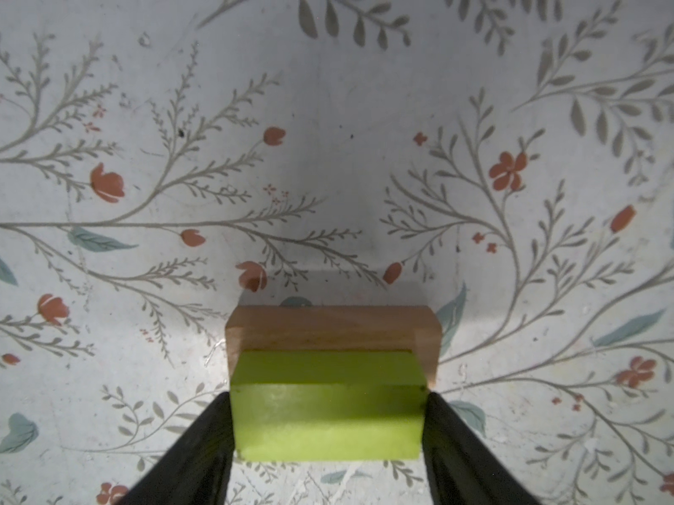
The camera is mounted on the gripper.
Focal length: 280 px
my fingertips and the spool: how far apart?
Can't see any spool.
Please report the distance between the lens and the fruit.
Not found.
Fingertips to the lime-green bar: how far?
7 mm.
